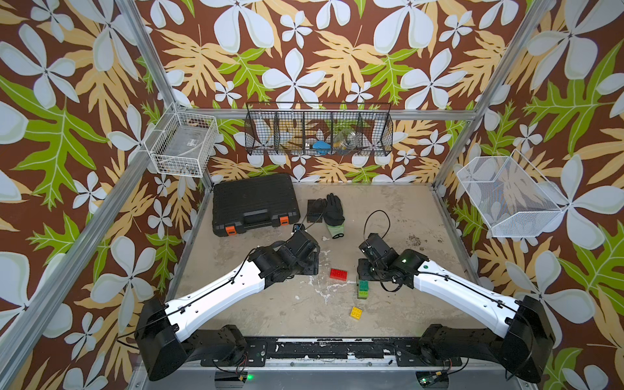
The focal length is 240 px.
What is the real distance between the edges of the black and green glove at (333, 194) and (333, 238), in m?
0.235
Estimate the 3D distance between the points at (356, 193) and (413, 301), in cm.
54.9
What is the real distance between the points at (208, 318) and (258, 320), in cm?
41.9
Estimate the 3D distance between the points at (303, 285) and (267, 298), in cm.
13.9
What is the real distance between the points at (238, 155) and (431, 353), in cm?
105.2
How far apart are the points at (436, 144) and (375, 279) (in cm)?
72.6
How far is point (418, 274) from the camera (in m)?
0.534
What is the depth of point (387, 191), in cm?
119.9
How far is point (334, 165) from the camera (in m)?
1.175
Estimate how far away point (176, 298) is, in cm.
44.1
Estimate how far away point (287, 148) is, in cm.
109.9
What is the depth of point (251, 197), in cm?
106.5
